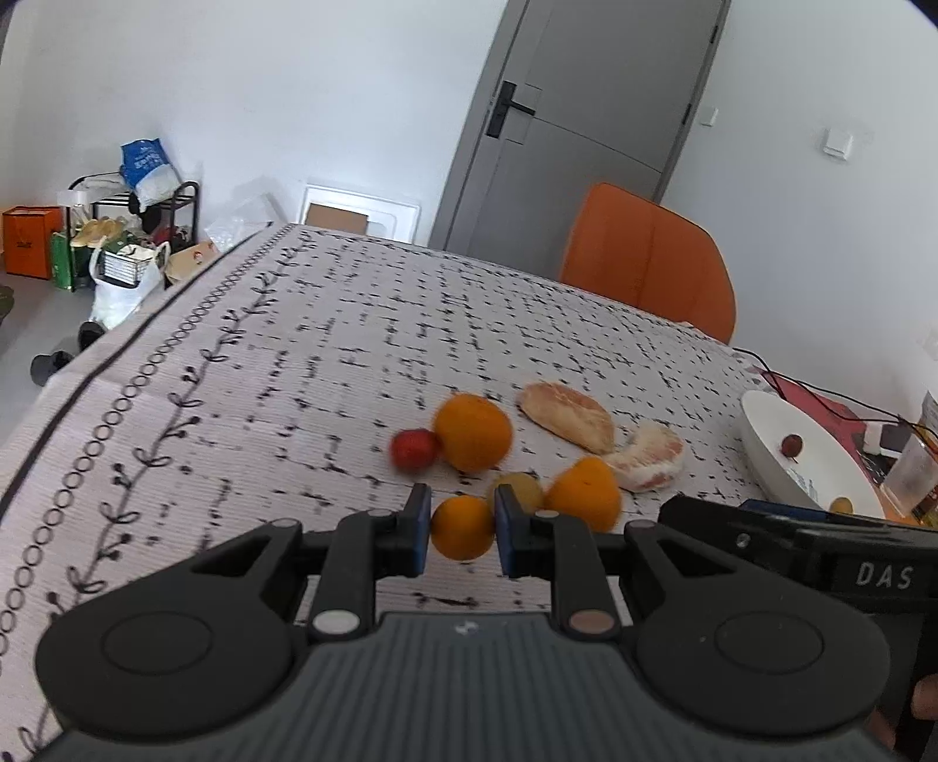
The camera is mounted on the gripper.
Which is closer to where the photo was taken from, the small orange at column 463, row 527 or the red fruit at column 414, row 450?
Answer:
The small orange.
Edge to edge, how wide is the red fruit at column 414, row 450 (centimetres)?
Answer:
About 2.5 centimetres.
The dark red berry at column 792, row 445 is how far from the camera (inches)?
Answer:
About 13.3 inches.
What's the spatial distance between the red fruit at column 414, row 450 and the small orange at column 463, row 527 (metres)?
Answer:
About 0.077 metres.
